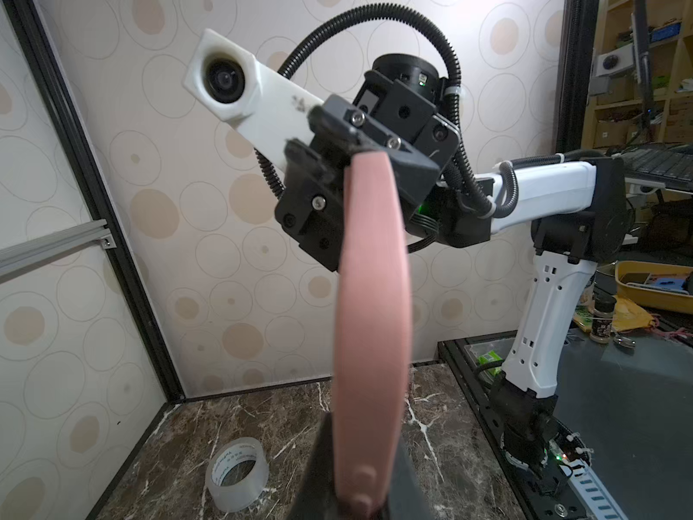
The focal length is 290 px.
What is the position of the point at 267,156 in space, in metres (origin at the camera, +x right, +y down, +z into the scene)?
(-0.046, -0.056, 0.171)

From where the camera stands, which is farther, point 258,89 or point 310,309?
point 310,309

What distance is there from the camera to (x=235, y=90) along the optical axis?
159 millimetres

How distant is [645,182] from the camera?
51.9 cm

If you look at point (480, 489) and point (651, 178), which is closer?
point (480, 489)

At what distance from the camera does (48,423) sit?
51.0 centimetres

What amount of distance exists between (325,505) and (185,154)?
2.321 ft

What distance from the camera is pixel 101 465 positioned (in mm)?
588

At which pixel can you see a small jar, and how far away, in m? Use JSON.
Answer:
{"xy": [601, 321], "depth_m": 0.686}

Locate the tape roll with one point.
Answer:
(237,479)

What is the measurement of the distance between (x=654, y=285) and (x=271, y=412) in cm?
130.5

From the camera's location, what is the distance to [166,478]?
1.844 feet

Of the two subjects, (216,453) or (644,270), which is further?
(644,270)

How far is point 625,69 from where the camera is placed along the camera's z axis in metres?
0.532

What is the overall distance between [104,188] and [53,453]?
18.48 inches

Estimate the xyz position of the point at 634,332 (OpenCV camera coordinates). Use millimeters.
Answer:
(723, 170, 705)

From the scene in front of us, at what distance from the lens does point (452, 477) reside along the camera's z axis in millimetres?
476

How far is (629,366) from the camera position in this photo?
616mm

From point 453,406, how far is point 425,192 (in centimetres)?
58.6
